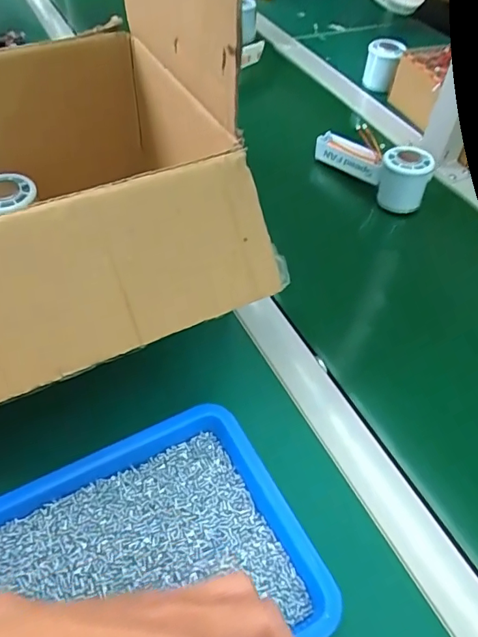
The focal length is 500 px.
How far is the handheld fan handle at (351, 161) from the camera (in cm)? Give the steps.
Opposite edges: (315, 142), (380, 171)
True span ≈ 8.9 cm
Span in the image = √((380 - 315)² + (171 - 142)²) = 71 px
Distance = focal length · true span / span in the image = 500 · 8.9 / 71 = 62.7 cm
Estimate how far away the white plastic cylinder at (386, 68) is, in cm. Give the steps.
Opposite edges: (390, 38), (368, 90)
True span ≈ 8.8 cm
Span in the image = √((390 - 368)² + (90 - 38)²) = 56 px
Distance = focal length · true span / span in the image = 500 · 8.8 / 56 = 78.6 cm
